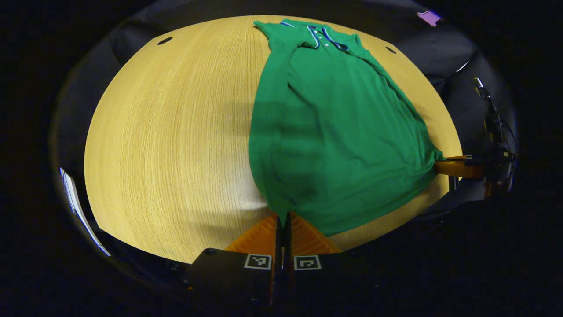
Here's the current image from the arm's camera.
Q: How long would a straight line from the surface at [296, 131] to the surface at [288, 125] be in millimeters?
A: 13 millimeters
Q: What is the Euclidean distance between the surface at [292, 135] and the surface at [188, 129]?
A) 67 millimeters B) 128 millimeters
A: B
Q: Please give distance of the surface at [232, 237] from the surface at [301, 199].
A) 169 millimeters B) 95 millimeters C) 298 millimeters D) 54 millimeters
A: B
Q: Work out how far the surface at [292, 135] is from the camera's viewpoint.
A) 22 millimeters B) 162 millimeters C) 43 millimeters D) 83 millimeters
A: B
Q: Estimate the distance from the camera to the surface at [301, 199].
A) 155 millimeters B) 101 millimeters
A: A
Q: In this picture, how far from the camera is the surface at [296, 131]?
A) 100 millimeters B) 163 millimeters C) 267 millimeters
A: B
